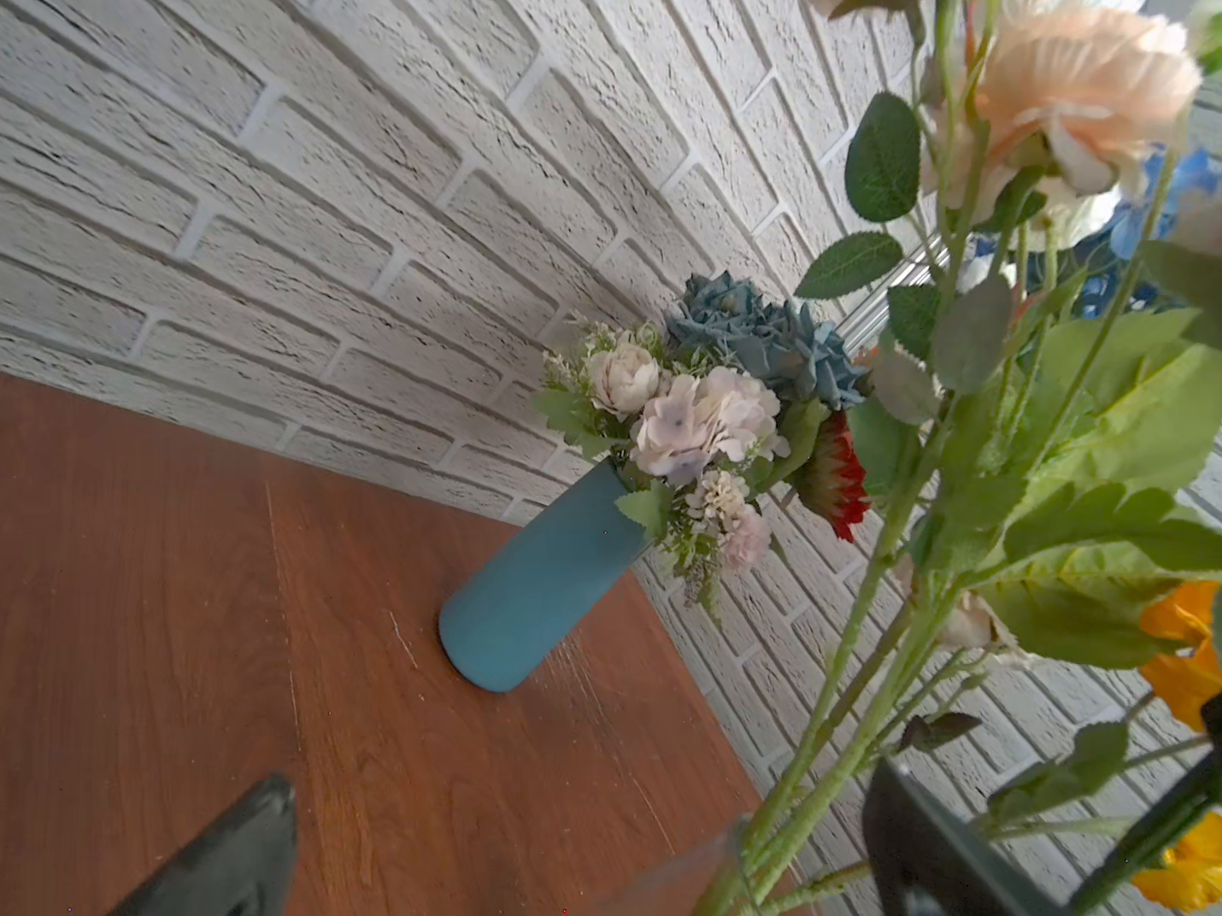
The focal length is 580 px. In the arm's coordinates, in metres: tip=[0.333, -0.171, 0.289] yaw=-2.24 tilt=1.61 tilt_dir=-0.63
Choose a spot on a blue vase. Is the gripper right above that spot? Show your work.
Blue vase: at (539, 579)
Spot straight below the gripper: below the picture
Error right in the picture ≈ 0.093 m
Error up in the picture ≈ 0.334 m
Picture right, in the arm's axes = (cos(yaw), sin(yaw)) = (cos(-2.24), sin(-2.24)) = (-0.620, -0.784)
Picture up, in the arm's axes = (-sin(yaw), cos(yaw)) = (0.784, -0.620)
Move = error right * picture right + error up * picture up = 0.093 * (-0.620, -0.784) + 0.334 * (0.784, -0.620) = (0.204, -0.280) m
New position = tip + move = (0.333, -0.171) + (0.204, -0.280) = (0.537, -0.451) m
Length of the move = sqrt(0.204^2 + (-0.280)^2) = 0.346 m
Lined up (within 0.02 m)? 0.346 >= 0.02, so no
